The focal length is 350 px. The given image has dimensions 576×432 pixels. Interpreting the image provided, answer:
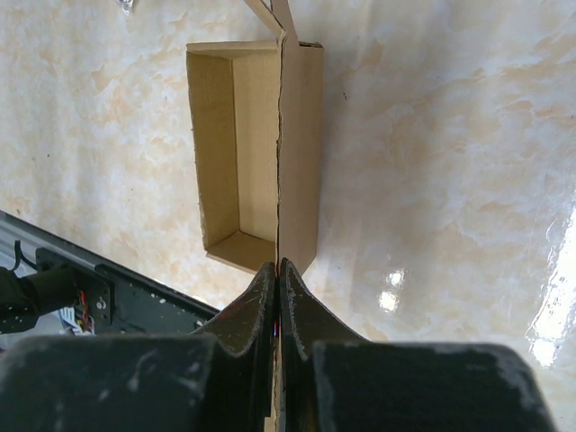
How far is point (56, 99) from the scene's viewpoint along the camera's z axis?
0.500 meters

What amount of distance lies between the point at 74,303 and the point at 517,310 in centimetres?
58.1

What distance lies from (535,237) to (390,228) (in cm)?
10.1

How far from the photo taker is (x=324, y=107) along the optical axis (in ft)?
0.993

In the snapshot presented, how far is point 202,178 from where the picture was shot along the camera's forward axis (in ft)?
1.020

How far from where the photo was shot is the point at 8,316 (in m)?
0.443

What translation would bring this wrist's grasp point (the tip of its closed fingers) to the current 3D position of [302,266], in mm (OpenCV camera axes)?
(16, 21, 154)

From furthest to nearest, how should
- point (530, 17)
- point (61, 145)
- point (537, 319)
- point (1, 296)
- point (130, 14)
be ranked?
point (61, 145)
point (1, 296)
point (130, 14)
point (537, 319)
point (530, 17)

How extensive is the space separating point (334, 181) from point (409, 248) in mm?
85

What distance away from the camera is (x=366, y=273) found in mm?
311

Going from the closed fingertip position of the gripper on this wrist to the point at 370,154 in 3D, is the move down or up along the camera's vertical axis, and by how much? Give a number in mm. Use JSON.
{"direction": "up", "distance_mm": 73}

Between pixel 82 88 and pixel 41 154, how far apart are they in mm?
155

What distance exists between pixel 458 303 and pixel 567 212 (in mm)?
98

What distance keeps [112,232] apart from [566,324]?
19.86 inches

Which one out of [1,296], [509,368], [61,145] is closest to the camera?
[509,368]

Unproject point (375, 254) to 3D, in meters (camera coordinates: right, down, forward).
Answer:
(0.075, 0.030, 0.303)

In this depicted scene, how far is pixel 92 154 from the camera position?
480mm

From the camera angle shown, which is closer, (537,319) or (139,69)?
(537,319)

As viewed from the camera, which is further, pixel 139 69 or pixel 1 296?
pixel 1 296

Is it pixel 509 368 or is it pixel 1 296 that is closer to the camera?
pixel 509 368

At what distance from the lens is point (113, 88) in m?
0.434

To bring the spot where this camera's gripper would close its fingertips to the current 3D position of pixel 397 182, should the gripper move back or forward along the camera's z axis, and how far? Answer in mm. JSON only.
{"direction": "forward", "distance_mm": 135}

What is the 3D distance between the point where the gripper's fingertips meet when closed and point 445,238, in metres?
0.177

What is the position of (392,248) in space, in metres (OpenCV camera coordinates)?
(0.088, 0.025, 0.295)

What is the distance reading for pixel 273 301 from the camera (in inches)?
4.08

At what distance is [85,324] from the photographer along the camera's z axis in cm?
55.5

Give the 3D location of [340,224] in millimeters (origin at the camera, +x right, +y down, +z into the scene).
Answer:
(47, 5, 315)
